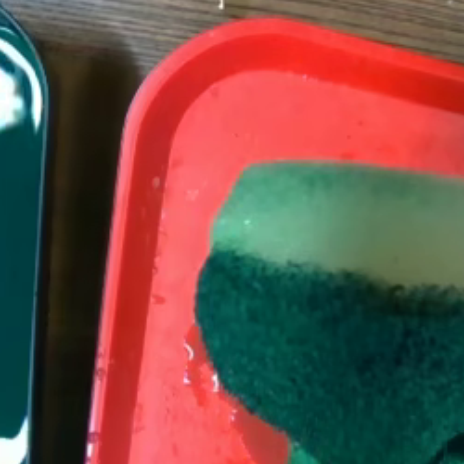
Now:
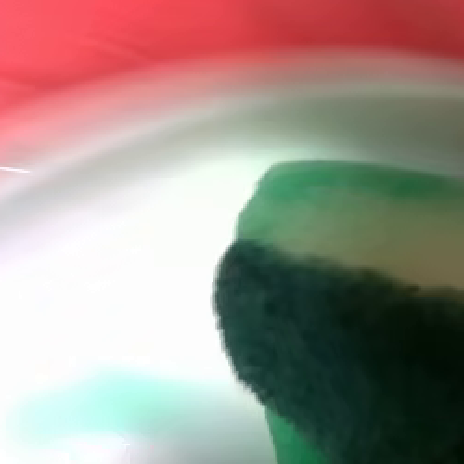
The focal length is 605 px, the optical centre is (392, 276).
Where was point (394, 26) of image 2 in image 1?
out of view
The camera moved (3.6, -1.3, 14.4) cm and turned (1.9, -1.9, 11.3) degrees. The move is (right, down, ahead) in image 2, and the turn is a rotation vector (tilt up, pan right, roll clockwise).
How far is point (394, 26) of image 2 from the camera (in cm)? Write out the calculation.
In image 1: out of view, so can't triangulate
Depth by eye: about 8.8 cm
